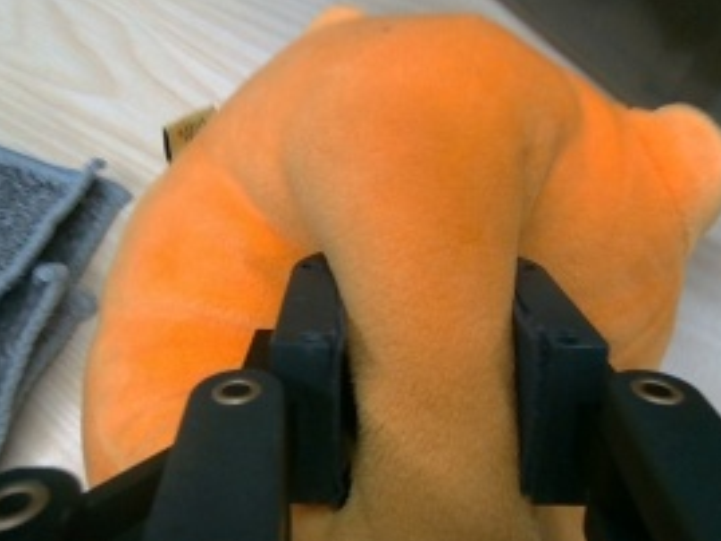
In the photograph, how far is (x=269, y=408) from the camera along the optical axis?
0.067 metres

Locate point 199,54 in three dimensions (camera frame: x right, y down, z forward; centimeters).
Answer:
(-6.4, -8.7, 23.2)

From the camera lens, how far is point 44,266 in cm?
17.8

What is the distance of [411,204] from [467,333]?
0.069 ft

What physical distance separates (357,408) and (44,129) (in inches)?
8.01

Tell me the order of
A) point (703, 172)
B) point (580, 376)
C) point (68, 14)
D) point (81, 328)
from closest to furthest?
point (580, 376), point (703, 172), point (81, 328), point (68, 14)

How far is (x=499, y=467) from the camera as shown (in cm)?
8.1

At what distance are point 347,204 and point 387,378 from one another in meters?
0.027

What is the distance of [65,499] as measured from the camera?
0.058 m

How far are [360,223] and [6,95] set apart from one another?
0.216m

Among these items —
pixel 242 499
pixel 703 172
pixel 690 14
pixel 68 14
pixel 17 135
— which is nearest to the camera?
pixel 242 499

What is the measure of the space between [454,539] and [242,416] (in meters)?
0.035

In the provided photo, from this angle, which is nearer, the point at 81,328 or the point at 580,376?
the point at 580,376

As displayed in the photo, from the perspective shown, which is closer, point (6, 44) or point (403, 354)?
point (403, 354)

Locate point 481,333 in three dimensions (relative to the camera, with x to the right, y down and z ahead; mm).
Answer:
(17, 9, 83)

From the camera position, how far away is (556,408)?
0.075 m

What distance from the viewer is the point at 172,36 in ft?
0.777

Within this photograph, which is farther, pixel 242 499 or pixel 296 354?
pixel 296 354

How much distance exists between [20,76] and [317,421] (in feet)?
0.768

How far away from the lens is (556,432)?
76 mm

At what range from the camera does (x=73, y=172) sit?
20.7cm

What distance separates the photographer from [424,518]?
0.079 m

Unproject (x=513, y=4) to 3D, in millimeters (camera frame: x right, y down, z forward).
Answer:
(59, -104, 223)
